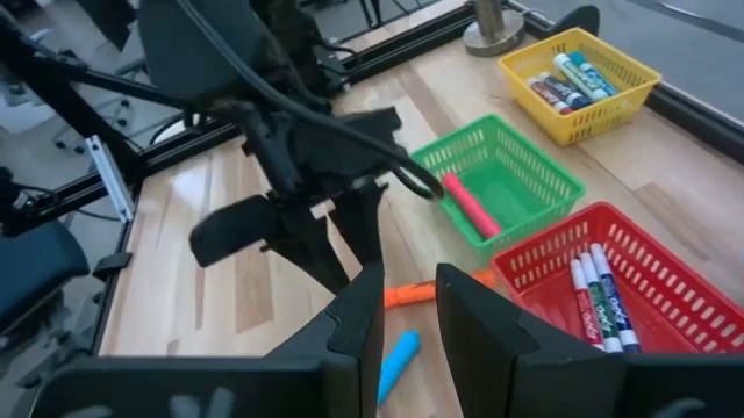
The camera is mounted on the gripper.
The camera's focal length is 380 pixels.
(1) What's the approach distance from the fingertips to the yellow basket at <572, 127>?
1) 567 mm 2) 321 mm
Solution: 2
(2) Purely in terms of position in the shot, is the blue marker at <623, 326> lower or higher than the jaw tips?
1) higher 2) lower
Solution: 2
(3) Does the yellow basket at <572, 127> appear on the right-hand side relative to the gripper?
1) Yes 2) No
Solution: 1
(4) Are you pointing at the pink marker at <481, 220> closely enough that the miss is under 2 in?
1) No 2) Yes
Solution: 1
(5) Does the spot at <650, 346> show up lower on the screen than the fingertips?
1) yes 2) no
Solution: 1
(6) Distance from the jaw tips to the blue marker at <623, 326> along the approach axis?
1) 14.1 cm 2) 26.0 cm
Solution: 1
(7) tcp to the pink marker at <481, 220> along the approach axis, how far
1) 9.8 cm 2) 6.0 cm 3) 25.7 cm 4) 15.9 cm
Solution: 3
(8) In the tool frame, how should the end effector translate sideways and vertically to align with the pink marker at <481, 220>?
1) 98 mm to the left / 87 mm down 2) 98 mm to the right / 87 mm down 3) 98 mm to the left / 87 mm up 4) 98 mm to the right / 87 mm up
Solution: 2
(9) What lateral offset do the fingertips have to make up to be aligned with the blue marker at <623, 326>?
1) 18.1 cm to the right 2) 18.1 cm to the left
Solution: 1
